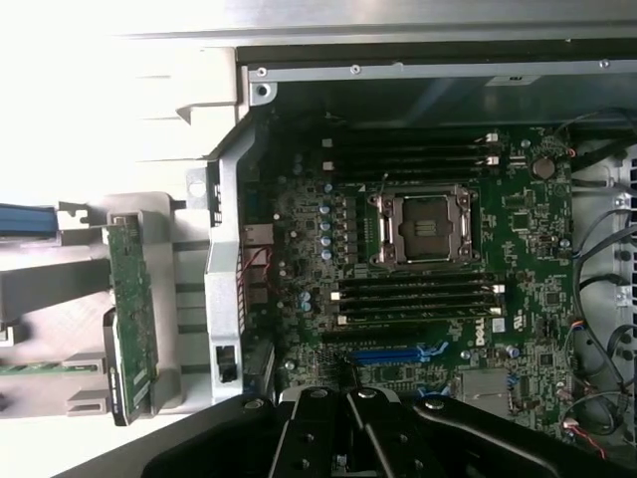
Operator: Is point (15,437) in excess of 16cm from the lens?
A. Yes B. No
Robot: A
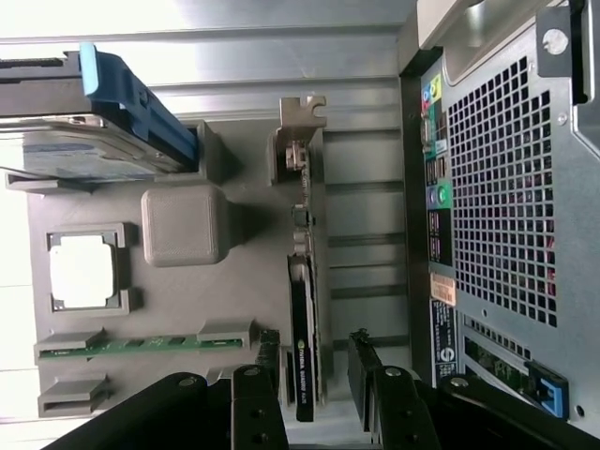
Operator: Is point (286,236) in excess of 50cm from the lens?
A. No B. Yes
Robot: A
